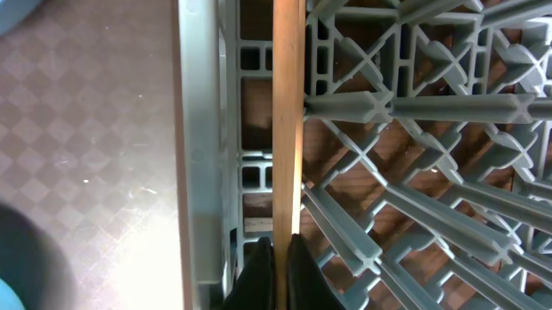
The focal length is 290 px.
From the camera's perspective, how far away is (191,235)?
8.5cm

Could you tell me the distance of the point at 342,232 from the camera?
11.6 cm

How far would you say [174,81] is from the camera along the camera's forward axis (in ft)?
0.553

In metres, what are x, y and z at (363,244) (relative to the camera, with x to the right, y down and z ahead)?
(0.032, 0.032, 0.104)

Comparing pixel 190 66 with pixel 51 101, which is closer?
pixel 190 66

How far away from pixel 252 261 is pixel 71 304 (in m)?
0.180

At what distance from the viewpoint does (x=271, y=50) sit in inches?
6.32

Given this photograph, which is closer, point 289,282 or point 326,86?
point 289,282

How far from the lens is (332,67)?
0.539ft

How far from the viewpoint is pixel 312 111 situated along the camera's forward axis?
0.150 meters

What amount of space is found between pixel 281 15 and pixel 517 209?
6.32 inches

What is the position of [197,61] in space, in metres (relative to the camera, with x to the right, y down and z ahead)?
(-0.021, -0.025, 0.077)

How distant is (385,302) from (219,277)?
0.564 ft

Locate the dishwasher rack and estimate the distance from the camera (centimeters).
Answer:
(197,173), 8.2 centimeters

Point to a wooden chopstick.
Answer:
[288,102]

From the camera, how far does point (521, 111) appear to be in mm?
99

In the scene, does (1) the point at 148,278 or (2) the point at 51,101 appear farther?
(1) the point at 148,278

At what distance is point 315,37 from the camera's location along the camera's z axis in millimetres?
160

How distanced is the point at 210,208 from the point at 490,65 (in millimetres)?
197
